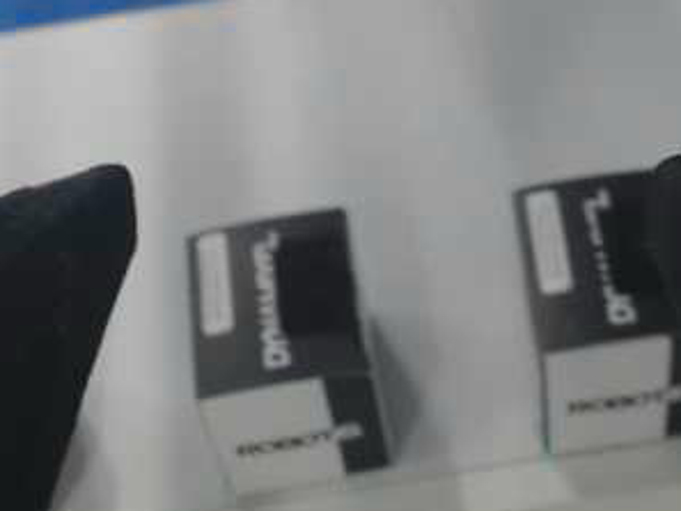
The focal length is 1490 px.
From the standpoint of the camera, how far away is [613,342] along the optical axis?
388 millimetres

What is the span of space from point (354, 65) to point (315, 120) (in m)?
0.029

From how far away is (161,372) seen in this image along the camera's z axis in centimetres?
46.5

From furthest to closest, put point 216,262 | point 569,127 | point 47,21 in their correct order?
point 47,21
point 569,127
point 216,262

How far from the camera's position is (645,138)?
1.646 ft

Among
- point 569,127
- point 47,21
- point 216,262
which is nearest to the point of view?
point 216,262

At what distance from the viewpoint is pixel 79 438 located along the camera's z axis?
45.4 cm

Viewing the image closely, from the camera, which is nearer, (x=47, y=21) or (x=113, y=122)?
(x=113, y=122)

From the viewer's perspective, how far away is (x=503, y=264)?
47.6cm

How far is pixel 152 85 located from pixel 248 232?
5.55 inches

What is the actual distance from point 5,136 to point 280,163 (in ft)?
0.344

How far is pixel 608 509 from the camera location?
426mm

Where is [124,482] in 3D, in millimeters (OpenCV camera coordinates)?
(-63, 66, 444)

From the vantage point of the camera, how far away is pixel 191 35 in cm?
56.0

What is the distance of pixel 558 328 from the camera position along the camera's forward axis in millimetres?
394

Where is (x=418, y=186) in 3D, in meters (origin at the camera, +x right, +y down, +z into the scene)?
(0.026, -0.023, 0.501)

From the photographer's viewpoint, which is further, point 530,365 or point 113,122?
point 113,122

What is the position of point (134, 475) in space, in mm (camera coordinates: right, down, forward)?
(-61, 65, 445)

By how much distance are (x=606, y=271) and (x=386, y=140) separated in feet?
0.439

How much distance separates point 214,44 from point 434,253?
13.2 cm

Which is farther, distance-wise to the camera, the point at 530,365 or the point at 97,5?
the point at 97,5

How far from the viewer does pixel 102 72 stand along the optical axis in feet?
1.821

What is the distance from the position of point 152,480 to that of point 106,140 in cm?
14.3
